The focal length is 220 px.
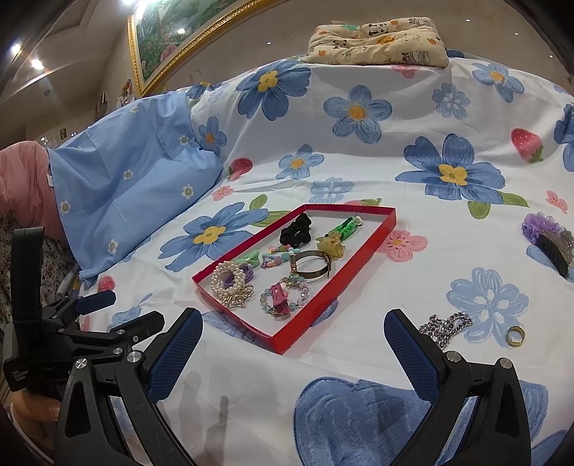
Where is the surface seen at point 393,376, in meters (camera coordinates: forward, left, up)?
(0.143, -0.083, -0.106)

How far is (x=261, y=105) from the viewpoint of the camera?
59.3 cm

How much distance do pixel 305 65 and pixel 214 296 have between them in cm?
64.6

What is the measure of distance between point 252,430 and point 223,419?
0.99 inches

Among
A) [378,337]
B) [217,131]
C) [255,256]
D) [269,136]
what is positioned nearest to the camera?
[378,337]

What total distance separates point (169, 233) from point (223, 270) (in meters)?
0.36

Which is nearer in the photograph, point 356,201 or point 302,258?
point 302,258

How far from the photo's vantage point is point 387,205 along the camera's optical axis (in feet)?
1.27

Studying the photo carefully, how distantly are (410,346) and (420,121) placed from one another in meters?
0.59

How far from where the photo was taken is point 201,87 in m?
0.81

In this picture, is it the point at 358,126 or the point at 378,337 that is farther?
the point at 358,126

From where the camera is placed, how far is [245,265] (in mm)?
337

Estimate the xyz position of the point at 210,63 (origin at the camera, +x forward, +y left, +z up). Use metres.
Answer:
(0.808, 0.428, 0.961)

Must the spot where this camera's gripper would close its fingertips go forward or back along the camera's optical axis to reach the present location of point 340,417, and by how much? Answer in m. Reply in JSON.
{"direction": "back", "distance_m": 0.020}

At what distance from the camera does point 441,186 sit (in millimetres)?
383

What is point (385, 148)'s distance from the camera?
19.73 inches

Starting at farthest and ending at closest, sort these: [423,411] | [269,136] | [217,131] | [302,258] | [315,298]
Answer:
[217,131]
[269,136]
[302,258]
[315,298]
[423,411]

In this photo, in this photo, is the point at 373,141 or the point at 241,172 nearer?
the point at 373,141

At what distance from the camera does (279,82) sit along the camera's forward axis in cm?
53.4

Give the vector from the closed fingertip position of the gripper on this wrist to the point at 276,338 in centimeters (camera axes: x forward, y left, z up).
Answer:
(5.7, 1.4, -4.7)

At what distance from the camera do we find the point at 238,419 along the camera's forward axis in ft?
0.41

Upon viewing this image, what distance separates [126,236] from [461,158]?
0.96 metres

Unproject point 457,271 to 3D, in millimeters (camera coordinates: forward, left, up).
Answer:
(213, -202, -31)

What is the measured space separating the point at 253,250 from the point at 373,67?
1.857 feet

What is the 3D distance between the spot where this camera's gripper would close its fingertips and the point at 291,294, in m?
0.14

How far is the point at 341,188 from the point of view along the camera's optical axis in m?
0.50

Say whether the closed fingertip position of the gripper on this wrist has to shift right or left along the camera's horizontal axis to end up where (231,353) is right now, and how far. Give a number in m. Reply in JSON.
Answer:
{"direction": "left", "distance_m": 0.053}
